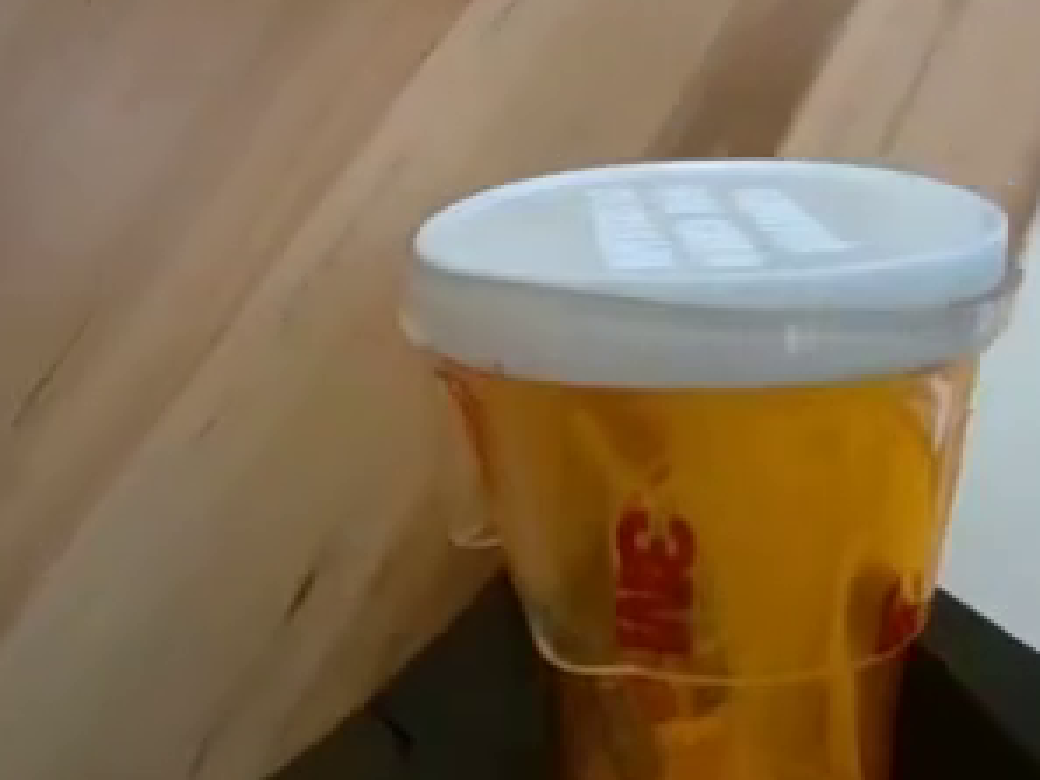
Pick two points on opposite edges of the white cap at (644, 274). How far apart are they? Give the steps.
Real size ≈ 4.1 cm
Endpoints: (414, 274), (1006, 274)
Apparent size = 1006 − 414 = 592 px
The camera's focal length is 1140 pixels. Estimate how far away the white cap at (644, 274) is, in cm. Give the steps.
Depth = focal length × real size ÷ apparent size = 1140 × 4.1 ÷ 592 = 7.9 cm
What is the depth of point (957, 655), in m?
0.09
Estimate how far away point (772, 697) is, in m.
0.08
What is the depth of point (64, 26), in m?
0.09
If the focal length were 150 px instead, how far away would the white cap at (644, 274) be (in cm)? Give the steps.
Depth = focal length × real size ÷ apparent size = 150 × 4.1 ÷ 592 = 1.0 cm
